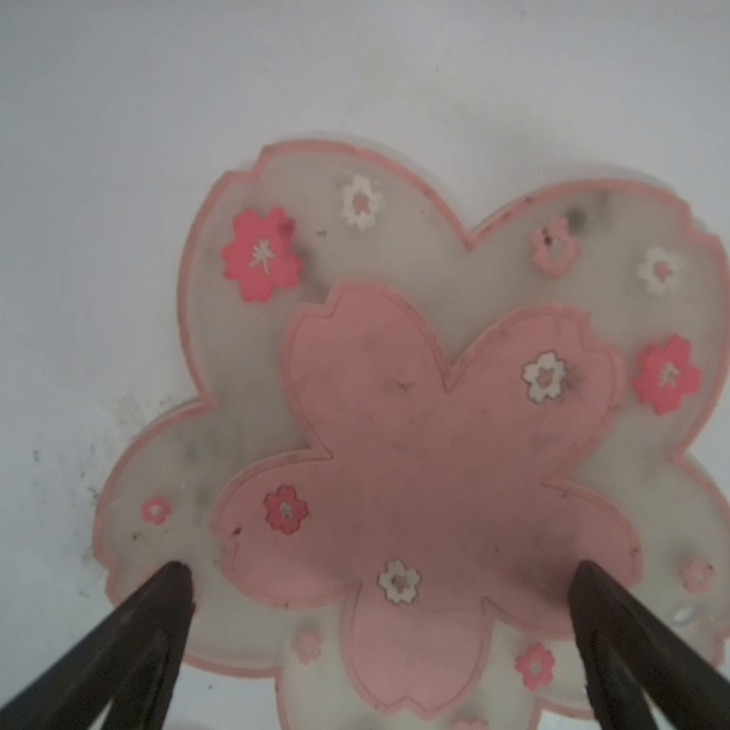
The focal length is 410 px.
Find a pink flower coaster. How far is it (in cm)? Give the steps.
Location: (434, 443)
Edge pixels: (140, 435), (695, 435)
Size in the image = 695 - 140 = 555 px
True size ~ 12.8 cm
Depth = focal length * true size / size in the image = 410 * 12.8 / 555 = 9.5 cm
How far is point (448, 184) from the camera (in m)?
0.09
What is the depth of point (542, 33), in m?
0.08
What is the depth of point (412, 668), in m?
0.10
